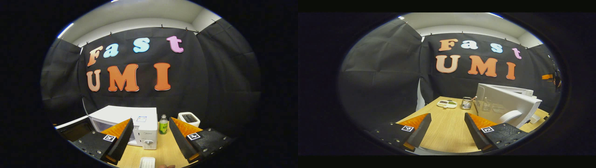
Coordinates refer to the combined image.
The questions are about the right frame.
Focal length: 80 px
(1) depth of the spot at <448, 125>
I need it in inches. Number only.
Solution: 13.1
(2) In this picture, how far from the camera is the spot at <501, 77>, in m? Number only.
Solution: 0.702
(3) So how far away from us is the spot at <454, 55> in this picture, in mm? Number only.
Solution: 906
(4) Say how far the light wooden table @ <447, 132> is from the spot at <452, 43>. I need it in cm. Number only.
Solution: 113.6
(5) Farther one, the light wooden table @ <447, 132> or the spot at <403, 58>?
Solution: spot at <403, 58>
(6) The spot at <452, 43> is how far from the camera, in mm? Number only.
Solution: 911
